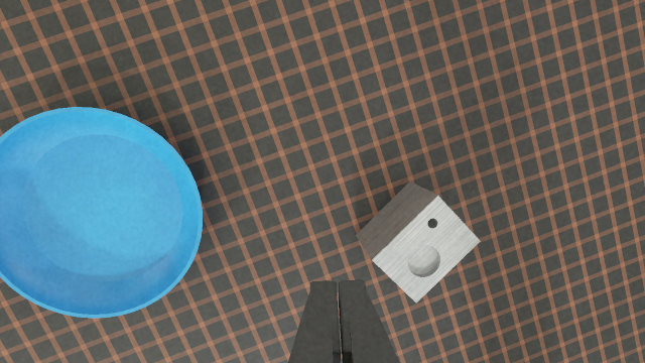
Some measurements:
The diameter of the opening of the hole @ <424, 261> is 2 cm.
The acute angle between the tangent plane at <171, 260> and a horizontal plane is 42°.
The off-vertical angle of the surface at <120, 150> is 90°.
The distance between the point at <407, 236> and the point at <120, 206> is 21 cm.
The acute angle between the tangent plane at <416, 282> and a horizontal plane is 1°.
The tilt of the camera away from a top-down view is 12°.
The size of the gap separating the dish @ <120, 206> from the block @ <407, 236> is 12 cm.
